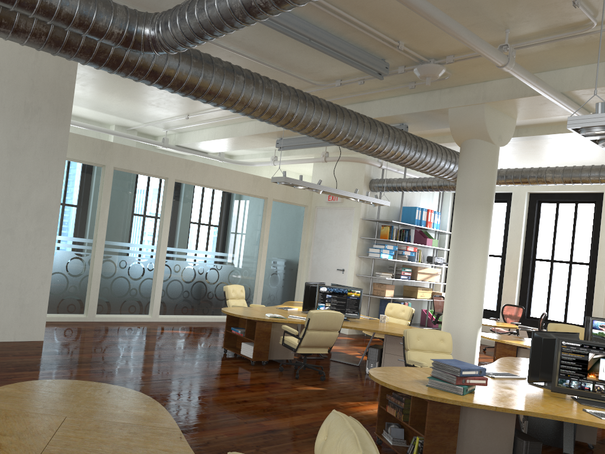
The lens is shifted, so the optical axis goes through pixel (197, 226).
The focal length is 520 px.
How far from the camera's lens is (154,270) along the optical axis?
10995 mm

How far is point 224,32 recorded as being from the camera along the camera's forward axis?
3.99 metres

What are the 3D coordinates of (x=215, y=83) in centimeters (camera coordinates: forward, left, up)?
(563, -19, 154)

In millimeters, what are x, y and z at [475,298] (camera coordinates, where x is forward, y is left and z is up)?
(7454, -3956, -1021)

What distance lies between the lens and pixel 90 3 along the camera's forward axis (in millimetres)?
4205

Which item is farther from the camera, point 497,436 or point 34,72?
point 34,72

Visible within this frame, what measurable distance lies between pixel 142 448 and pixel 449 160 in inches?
304

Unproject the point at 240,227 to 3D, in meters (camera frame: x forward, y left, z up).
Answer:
(12.39, -1.00, -0.01)

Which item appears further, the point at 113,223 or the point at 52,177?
the point at 113,223

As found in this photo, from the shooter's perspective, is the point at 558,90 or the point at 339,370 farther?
the point at 339,370

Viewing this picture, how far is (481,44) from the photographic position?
205 inches

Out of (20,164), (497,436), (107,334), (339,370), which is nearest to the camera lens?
(497,436)

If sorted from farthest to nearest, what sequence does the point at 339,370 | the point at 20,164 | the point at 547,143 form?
the point at 547,143 → the point at 339,370 → the point at 20,164

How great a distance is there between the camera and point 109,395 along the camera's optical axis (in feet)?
10.9

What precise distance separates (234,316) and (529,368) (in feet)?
14.6

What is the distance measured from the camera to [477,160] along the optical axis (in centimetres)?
754

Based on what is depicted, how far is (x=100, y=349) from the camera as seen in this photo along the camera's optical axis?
784cm

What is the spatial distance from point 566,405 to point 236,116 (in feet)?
25.5

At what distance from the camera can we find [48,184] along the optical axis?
791 centimetres

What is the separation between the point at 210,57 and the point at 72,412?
4.00 meters

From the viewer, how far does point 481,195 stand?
7.49m

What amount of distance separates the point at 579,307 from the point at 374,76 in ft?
50.6

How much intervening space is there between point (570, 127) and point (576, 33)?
2682mm
